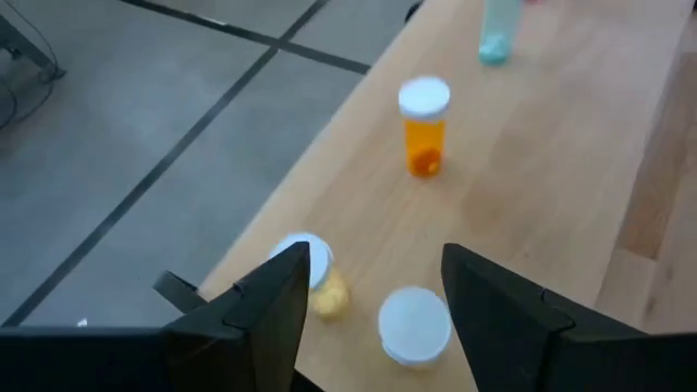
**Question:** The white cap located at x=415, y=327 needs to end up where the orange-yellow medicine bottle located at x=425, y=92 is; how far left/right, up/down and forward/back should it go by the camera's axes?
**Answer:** right: 16 millimetres, then up: 101 millimetres, then forward: 57 millimetres

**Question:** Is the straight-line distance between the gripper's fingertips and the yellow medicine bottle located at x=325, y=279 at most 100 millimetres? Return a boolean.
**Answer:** true

